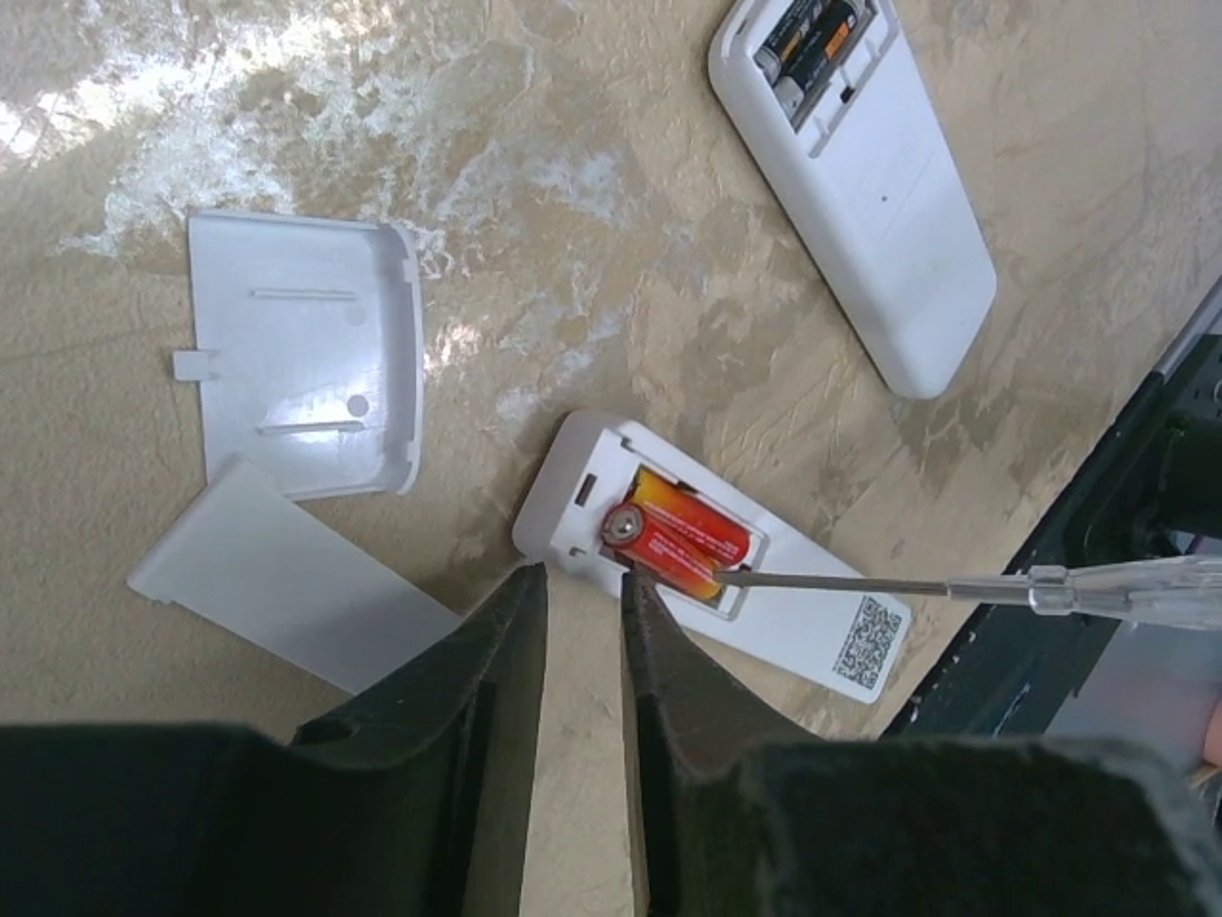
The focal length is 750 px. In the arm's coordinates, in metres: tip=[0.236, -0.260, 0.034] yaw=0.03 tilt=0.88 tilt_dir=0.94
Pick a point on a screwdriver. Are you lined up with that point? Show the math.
Screwdriver: pixel (1169, 591)
Spot straight below the gripper: (555, 574)
Gap right in the picture ≈ 0.077 m
Gap up in the picture ≈ 0.006 m, ignoring height (the point only appears below the landing spot because of the viewpoint)
Picture right, in the arm's axes = (cos(yaw), sin(yaw)) = (cos(0.03), sin(0.03)) = (1.000, 0.030)
Picture up, in the arm's axes = (-sin(yaw), cos(yaw)) = (-0.030, 1.000)
Move = gap right × picture right + gap up × picture up = 0.077 × (1.000, 0.030) + 0.006 × (-0.030, 1.000) = (0.077, 0.008) m
Target = tip + move = (0.236, -0.260) + (0.077, 0.008) = (0.313, -0.252) m
Distance to move = √(0.077² + 0.008²) = 0.077 m
Lined up (within 0.02 m)? 0.077 ≥ 0.02, so no
